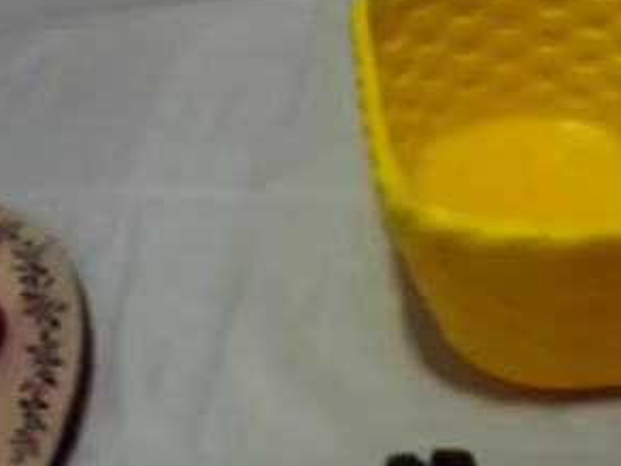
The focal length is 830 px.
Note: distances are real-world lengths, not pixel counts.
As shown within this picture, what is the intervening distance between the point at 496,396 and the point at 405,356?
0.153 ft

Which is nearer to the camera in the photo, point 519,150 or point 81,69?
point 519,150

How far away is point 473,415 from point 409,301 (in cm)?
7.3

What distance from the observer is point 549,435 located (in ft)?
1.056

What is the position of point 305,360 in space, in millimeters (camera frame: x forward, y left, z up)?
(373, 3, -58)

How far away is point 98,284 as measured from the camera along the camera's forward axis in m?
0.436

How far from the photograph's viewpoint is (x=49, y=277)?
42.6cm

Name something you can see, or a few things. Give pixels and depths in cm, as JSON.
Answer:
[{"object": "basket", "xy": [585, 292], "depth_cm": 27.6}, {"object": "board", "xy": [41, 398], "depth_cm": 36.9}]

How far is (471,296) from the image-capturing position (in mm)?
295

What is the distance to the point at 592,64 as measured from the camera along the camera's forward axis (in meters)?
0.436

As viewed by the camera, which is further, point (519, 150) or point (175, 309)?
point (519, 150)

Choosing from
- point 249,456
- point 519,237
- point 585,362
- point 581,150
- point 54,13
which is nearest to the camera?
point 519,237

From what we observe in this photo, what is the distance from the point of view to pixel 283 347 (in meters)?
0.382

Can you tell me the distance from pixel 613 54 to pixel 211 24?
324 millimetres

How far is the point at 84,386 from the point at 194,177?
0.502 feet

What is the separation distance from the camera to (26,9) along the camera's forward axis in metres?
0.683

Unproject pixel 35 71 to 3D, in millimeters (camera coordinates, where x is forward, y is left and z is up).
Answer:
(626, 222, 129)

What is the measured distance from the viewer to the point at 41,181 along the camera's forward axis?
1.689ft
